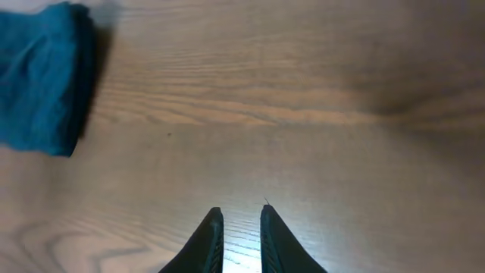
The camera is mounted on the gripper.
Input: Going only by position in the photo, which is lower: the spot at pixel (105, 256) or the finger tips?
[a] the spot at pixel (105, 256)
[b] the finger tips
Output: [a] the spot at pixel (105, 256)
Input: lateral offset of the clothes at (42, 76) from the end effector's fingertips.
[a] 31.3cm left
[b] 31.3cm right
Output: [a] 31.3cm left
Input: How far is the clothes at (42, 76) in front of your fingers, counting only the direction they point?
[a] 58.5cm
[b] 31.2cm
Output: [b] 31.2cm
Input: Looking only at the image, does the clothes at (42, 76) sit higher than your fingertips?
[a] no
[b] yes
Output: [b] yes
